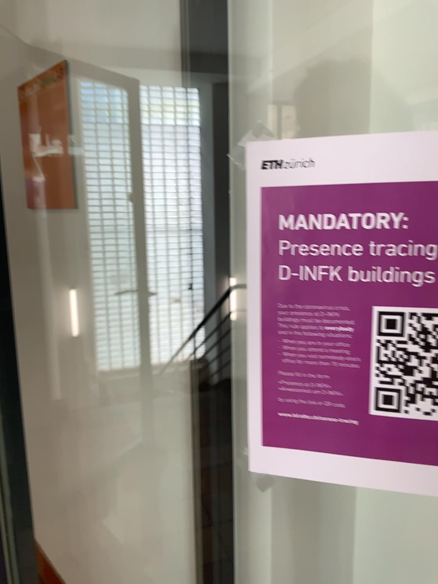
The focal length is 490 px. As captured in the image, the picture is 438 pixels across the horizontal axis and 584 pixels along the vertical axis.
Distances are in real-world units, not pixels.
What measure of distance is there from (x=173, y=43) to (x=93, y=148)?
0.45 meters

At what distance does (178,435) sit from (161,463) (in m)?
0.13

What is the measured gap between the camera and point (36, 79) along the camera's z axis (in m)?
1.57

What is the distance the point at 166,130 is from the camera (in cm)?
106

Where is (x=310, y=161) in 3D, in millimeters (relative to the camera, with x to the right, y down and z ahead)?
(74, -99, 392)

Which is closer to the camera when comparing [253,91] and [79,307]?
[253,91]

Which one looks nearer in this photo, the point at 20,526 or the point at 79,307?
the point at 20,526

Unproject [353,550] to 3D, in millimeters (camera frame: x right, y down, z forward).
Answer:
(304, 592, 1096)

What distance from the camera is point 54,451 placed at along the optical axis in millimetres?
1966

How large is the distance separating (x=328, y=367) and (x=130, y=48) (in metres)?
0.99

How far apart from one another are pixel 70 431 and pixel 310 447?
1521 mm

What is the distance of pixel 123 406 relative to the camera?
1.40 metres

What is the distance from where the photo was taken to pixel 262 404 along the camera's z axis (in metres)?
0.45

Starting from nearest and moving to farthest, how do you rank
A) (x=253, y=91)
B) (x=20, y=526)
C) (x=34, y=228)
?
1. (x=20, y=526)
2. (x=253, y=91)
3. (x=34, y=228)

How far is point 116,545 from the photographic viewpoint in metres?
1.55

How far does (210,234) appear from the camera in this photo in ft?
2.89

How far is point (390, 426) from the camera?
1.36 feet

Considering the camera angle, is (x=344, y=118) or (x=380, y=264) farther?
(x=344, y=118)

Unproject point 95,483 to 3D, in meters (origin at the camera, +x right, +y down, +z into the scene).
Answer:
(-0.41, 0.66, 1.63)

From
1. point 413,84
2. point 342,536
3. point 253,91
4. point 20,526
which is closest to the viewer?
point 20,526

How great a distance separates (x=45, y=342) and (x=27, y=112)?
0.81 meters

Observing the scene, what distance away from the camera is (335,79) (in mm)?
891

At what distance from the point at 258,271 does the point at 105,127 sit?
39.5 inches
